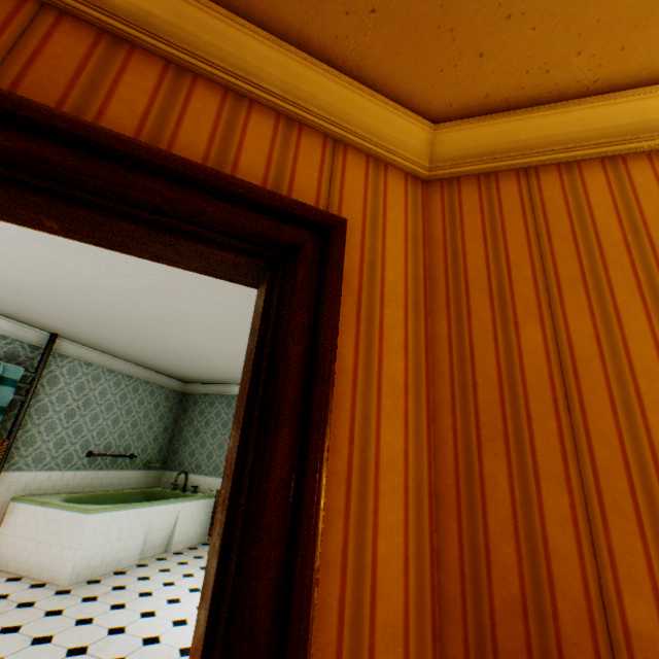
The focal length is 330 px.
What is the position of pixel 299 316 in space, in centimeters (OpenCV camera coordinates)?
(-9, -4, 94)

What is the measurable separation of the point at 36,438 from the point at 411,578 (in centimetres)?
635

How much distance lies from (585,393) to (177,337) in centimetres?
489

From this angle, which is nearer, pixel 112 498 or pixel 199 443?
pixel 112 498

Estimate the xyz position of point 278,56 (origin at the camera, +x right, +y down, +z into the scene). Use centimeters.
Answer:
(-20, -106, 127)

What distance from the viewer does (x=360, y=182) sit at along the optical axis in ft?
4.57

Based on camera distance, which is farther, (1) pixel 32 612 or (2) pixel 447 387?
(1) pixel 32 612

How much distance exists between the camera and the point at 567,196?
1357 millimetres

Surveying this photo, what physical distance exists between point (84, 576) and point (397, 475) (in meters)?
5.43

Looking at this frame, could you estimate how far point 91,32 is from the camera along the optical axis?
1.09 m

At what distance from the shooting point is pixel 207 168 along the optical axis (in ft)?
3.04

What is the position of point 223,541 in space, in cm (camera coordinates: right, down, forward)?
(-25, 49, 77)

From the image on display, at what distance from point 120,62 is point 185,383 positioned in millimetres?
7884

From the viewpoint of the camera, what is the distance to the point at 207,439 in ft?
24.8

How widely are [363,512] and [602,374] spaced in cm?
90

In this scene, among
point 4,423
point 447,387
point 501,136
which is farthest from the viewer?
point 4,423

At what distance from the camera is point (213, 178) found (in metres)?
0.92

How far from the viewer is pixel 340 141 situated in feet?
4.63

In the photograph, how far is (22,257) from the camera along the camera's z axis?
3.06 m

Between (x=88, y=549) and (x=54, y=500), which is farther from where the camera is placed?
(x=54, y=500)

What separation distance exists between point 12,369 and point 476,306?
6.06m

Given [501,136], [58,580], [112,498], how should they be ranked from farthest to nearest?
[112,498], [58,580], [501,136]

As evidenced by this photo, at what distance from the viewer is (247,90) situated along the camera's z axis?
1.24 metres
